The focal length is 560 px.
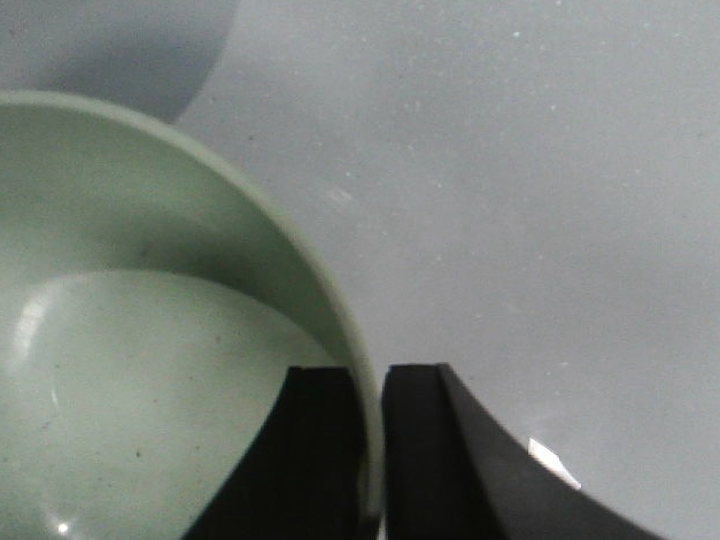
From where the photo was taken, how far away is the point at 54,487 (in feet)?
0.492

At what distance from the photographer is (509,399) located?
0.153 meters

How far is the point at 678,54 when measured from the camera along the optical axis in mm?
142

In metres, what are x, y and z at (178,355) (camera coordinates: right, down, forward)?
(-0.049, 0.023, 0.155)

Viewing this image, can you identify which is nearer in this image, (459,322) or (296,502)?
(296,502)

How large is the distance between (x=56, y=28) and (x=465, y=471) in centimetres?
16.6

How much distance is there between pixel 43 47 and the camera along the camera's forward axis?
0.545 feet

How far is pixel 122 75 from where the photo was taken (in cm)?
16.3

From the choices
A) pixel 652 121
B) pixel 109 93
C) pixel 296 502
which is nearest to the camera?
pixel 296 502

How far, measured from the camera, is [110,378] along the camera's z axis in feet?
0.508

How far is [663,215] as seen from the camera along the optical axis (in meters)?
0.144

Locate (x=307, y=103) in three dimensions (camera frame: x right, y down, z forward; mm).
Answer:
(-15, -46, 155)

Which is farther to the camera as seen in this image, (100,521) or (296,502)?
(100,521)

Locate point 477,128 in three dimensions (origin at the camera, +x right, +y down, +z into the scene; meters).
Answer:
(0.031, -0.038, 0.150)

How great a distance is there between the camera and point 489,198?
0.494 ft

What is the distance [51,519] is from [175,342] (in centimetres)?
5.4

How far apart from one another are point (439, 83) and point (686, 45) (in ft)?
0.200

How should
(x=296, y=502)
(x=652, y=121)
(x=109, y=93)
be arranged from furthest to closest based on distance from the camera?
(x=109, y=93) → (x=652, y=121) → (x=296, y=502)

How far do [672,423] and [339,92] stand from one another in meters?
0.123

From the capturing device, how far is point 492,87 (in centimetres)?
14.9

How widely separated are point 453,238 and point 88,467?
11.5cm

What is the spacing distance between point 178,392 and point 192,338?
0.050 feet
